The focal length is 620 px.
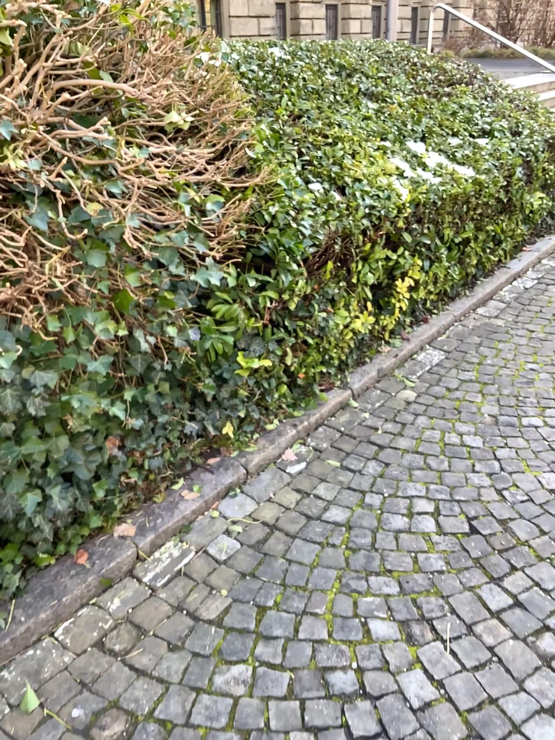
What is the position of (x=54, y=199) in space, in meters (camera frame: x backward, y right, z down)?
(-1.89, -0.68, -0.50)

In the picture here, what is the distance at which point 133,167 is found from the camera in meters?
2.13

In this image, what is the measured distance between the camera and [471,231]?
3998 mm

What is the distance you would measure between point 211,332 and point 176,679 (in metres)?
1.19

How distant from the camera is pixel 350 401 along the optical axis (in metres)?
2.95

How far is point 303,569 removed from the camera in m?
2.04

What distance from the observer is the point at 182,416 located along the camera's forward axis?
2305mm

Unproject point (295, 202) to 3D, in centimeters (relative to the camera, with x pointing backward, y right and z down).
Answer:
(-262, 8, -68)

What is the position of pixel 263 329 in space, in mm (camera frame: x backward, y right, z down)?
(-2555, -55, -134)

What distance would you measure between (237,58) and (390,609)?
10.8ft

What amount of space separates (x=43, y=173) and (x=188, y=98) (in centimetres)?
70

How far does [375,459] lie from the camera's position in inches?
101

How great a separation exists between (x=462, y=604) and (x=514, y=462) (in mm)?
806

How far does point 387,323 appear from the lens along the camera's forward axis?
3408 mm

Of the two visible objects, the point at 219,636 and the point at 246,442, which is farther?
the point at 246,442

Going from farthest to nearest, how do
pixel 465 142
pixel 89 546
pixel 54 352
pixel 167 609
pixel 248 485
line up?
pixel 465 142
pixel 248 485
pixel 89 546
pixel 167 609
pixel 54 352

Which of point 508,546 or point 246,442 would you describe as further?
point 246,442

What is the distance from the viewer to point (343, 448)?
2.64m

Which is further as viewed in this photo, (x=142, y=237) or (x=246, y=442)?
(x=246, y=442)

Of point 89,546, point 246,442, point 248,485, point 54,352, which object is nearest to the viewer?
point 54,352

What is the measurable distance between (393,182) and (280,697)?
2598 mm

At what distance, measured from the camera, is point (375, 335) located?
335cm

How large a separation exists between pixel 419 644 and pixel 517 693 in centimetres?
27
